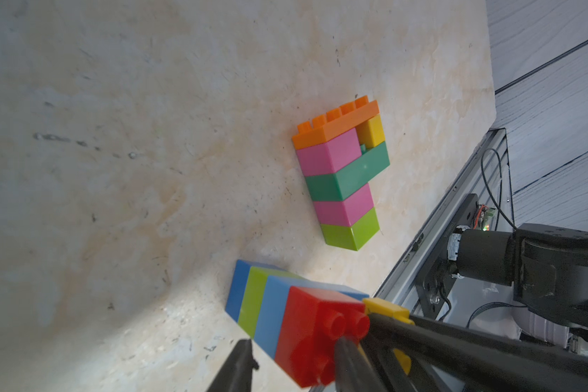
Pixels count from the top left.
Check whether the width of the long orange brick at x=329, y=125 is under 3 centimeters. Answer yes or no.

Yes.

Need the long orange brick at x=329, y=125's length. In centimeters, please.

6.5 centimeters.

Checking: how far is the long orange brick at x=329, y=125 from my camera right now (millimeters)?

Somewhere near 142 millimeters.

